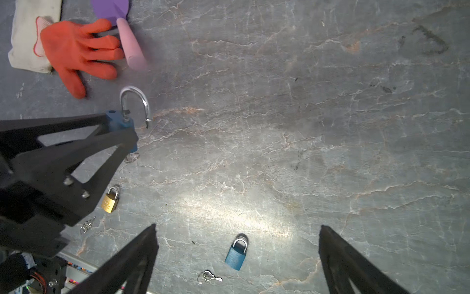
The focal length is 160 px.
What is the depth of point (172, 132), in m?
0.273
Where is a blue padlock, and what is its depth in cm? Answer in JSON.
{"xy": [237, 252], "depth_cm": 23.6}
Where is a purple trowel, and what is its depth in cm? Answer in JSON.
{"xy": [110, 9], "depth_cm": 29.5}
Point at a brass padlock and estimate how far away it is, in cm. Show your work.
Pixel: (110, 201)
Edges: (106, 211), (116, 186)
Size in the image = √((116 − 106)² + (211 − 186)²) = 27 px
Real size ≈ 4.5 cm
Distance = focal length × real size / size in the image = 160 × 4.5 / 27 = 26.7 cm
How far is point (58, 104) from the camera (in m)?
0.335
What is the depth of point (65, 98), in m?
0.331
